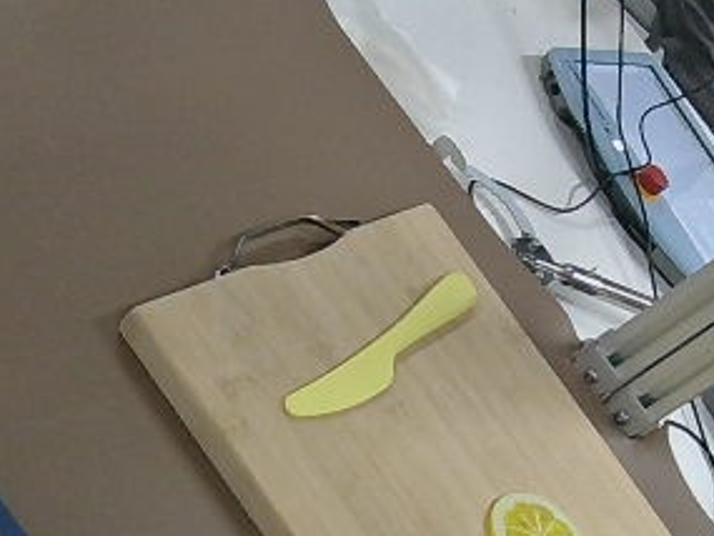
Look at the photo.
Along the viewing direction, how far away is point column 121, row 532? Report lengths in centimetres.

47.6 cm.

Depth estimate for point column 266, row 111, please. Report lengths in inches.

27.1 in.

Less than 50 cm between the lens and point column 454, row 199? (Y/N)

N.

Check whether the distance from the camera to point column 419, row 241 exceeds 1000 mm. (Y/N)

N.

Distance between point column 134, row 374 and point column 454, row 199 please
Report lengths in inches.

11.5 in.

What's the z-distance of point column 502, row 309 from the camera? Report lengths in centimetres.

68.6 cm.

